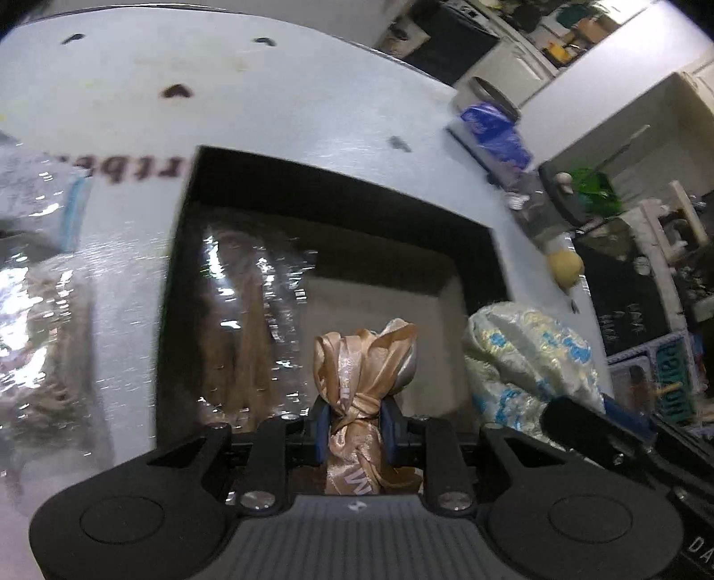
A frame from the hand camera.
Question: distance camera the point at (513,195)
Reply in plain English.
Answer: The camera is 382 mm from the point at (513,195).

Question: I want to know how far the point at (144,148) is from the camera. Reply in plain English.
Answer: That's 179 mm.

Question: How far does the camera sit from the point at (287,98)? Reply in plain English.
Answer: 263 mm, roughly.

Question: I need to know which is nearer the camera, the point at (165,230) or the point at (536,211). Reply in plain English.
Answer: It looks like the point at (165,230) is nearer.

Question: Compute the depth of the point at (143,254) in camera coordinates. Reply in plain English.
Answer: 163 mm, roughly.

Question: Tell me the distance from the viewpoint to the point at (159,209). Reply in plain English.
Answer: Roughly 175 mm from the viewpoint.

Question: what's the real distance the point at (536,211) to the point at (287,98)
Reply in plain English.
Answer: Estimated: 320 mm.

